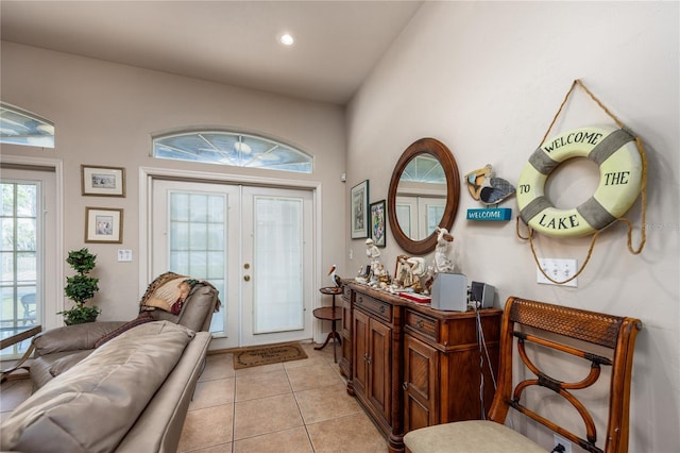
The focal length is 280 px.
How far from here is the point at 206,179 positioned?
334 centimetres

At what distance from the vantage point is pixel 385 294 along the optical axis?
1.96 m

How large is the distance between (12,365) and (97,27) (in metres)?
3.23

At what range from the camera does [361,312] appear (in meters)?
2.25

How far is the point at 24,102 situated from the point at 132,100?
877mm

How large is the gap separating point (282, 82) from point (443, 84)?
6.69ft

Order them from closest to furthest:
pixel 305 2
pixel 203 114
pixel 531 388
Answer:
pixel 531 388
pixel 305 2
pixel 203 114

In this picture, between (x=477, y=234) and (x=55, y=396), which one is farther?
(x=477, y=234)

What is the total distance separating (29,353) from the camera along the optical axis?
218cm

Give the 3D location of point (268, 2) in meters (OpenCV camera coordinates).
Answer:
(-0.56, -1.74, 2.19)

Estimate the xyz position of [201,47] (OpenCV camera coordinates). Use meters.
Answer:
(-1.34, -1.73, 2.72)

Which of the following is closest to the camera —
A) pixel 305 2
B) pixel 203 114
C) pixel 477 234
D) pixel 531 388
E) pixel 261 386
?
pixel 531 388

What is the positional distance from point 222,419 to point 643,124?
2.88m

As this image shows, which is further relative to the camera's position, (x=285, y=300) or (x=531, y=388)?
(x=285, y=300)

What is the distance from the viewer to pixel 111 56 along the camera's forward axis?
114 inches

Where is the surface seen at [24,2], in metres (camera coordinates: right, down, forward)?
(-2.47, -1.76, 2.21)

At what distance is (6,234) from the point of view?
9.00ft

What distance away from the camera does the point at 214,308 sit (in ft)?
8.35

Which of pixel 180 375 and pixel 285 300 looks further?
pixel 285 300

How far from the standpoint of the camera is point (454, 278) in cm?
147

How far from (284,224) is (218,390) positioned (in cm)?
194

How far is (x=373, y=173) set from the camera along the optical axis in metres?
3.01

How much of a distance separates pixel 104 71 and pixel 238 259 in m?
2.43
